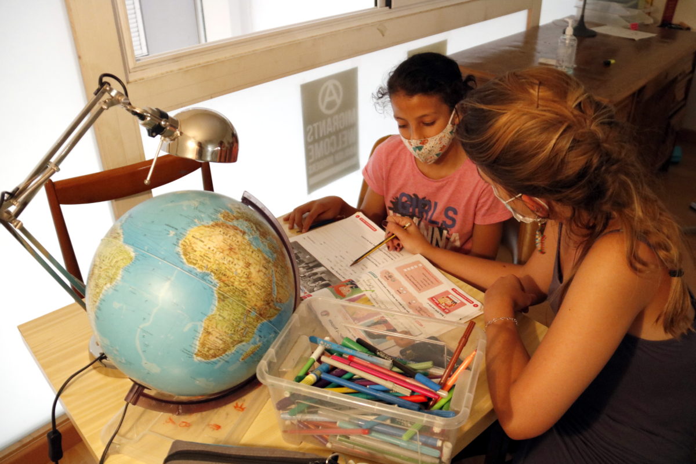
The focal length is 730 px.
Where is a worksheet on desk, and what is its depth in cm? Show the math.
Position in the image: (376, 272)
Edge pixels: (290, 240), (481, 311)
Apparent size = √((481 − 290)² + (311 − 240)²) = 204 px
Physical size ≈ 36.7 cm
Distance = focal length × physical size / apparent size = 730 × 36.7 / 204 = 131.3 cm
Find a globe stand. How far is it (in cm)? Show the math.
Position in the image: (187, 402)
Edge pixels: (129, 402), (260, 384)
Apparent size = √((260 − 129)² + (402 − 384)²) = 132 px
Physical size ≈ 19.1 cm
Distance = focal length × physical size / apparent size = 730 × 19.1 / 132 = 105.6 cm
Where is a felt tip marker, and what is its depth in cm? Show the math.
Position in the image: (373, 393)
Edge pixels: (321, 374), (420, 409)
Apparent size = √((420 − 321)² + (409 − 374)²) = 105 px
Physical size ≈ 13.5 cm
Distance = focal length × physical size / apparent size = 730 × 13.5 / 105 = 93.9 cm
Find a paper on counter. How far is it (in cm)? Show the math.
Position in the image: (622, 32)
Edge pixels: (592, 28), (655, 35)
Apparent size = √((655 − 592)² + (35 − 28)²) = 63 px
Physical size ≈ 23.6 cm
Distance = focal length × physical size / apparent size = 730 × 23.6 / 63 = 273.5 cm
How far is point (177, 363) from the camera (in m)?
0.951
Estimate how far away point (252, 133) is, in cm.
188.4
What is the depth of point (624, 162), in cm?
102.6
